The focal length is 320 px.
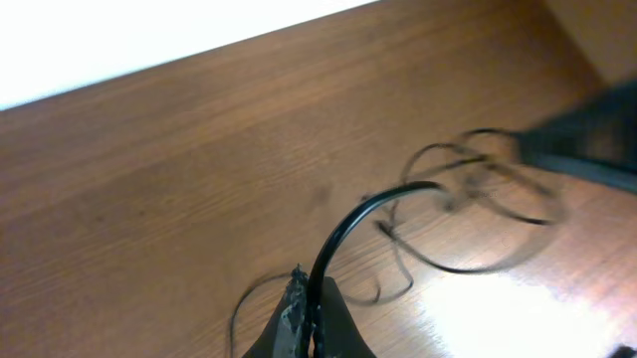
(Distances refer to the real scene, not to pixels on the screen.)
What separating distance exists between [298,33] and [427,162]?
32.0 cm

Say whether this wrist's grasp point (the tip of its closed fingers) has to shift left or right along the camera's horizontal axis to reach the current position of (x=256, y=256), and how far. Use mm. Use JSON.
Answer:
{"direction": "left", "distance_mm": 86}

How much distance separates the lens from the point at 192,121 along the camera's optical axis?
1.589ft

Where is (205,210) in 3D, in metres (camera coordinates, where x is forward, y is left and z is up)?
(0.451, 0.159, -0.043)

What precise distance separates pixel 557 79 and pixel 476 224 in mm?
401

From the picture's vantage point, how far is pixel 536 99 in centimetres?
64.3

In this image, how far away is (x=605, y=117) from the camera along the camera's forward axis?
14.7 centimetres

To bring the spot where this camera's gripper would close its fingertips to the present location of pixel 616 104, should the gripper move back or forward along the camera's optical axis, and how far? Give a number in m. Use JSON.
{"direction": "forward", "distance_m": 0.056}

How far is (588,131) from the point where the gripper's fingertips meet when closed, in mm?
151

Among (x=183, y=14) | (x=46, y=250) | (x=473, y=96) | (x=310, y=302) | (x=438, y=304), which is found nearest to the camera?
(x=310, y=302)

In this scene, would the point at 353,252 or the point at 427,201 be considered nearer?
the point at 353,252

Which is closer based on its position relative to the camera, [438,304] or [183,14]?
[183,14]

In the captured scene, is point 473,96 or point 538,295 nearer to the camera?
point 538,295

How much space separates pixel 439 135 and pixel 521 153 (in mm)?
411

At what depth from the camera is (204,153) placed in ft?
1.555

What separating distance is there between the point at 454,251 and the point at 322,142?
27.1 cm

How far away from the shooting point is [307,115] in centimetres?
52.7

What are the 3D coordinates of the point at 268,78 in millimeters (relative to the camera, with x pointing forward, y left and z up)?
(532, 84, 168)

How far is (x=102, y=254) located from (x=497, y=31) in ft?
2.682

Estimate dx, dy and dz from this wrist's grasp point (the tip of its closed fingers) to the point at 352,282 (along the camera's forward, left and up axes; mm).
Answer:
(369, -49, -115)

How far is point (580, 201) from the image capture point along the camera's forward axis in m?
0.592

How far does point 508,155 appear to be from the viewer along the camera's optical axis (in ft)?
1.929

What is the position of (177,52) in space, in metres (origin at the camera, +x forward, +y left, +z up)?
(0.498, 0.219, 0.198)

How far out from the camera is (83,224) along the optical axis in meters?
0.415

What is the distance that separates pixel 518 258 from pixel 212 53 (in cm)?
60.5

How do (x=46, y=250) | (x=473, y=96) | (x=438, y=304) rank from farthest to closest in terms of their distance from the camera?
(x=473, y=96) > (x=438, y=304) > (x=46, y=250)

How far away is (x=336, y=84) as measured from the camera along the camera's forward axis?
21.91 inches
